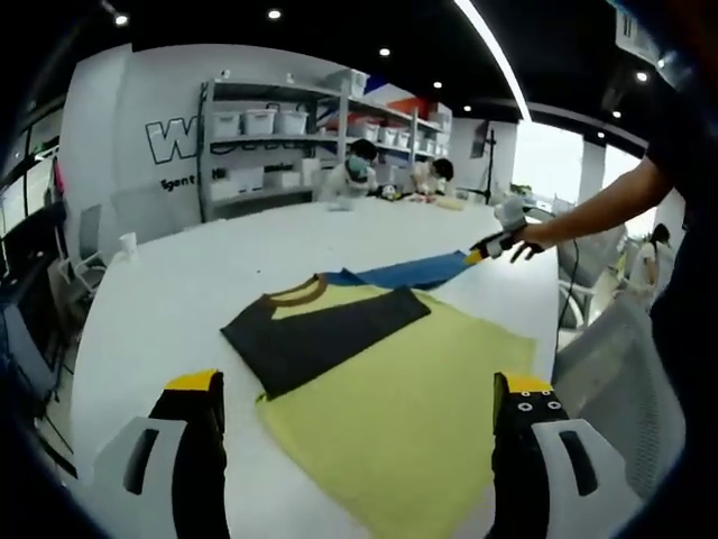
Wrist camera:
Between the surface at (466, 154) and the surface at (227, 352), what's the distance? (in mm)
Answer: roughly 6286 mm
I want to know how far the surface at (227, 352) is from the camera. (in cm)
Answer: Maybe 28.4 cm.
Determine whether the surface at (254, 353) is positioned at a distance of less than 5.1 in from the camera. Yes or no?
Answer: no
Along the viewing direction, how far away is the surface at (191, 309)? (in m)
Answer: I'd estimate 0.355 m.
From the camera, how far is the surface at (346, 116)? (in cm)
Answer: Its depth is about 228.5 cm.
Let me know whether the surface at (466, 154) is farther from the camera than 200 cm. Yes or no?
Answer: yes
